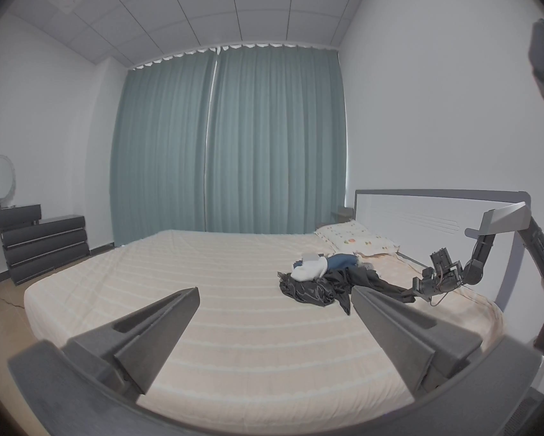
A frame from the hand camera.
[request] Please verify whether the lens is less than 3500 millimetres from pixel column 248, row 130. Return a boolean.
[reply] true
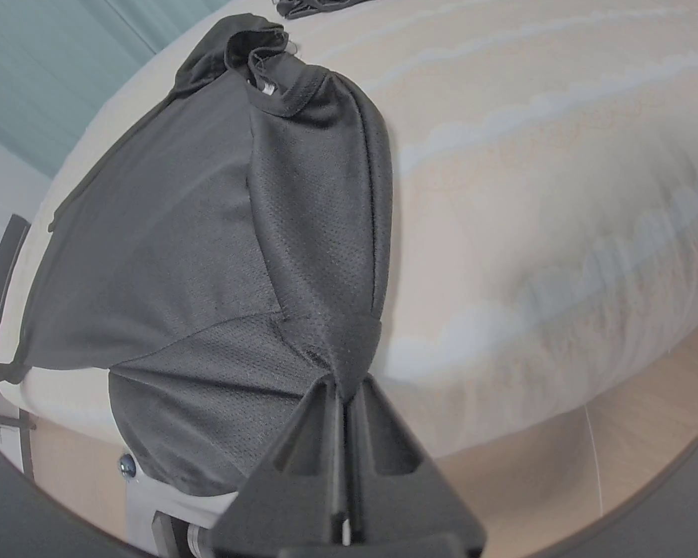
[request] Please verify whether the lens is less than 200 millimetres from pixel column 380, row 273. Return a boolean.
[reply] true
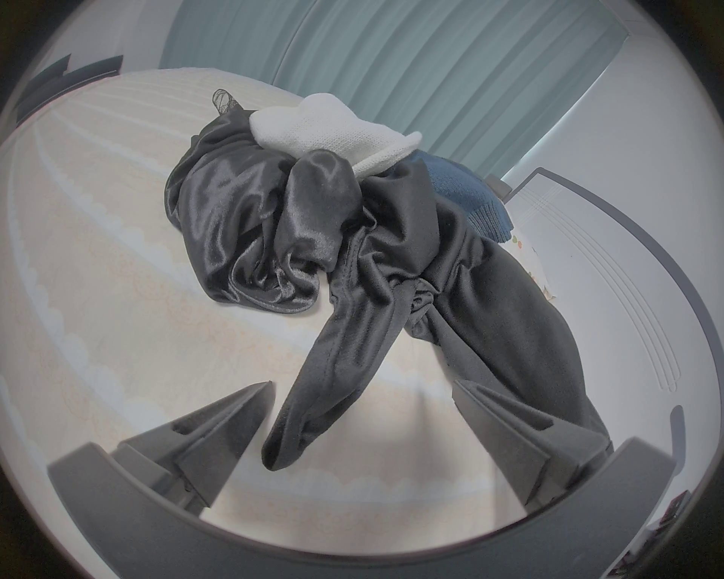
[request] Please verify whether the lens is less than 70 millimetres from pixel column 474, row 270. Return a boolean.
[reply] false
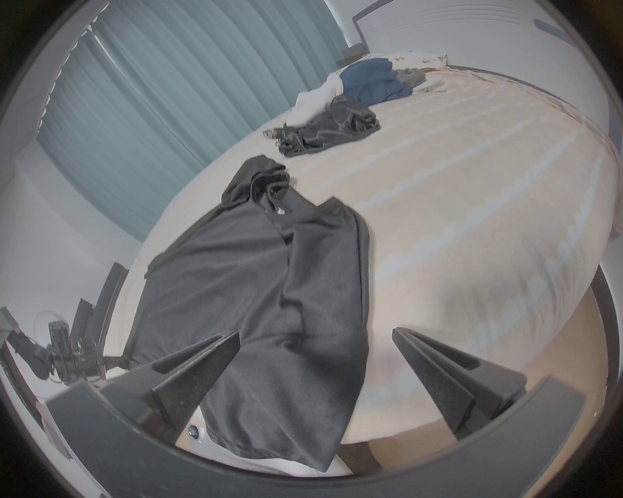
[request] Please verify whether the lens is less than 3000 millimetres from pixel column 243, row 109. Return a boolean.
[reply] true
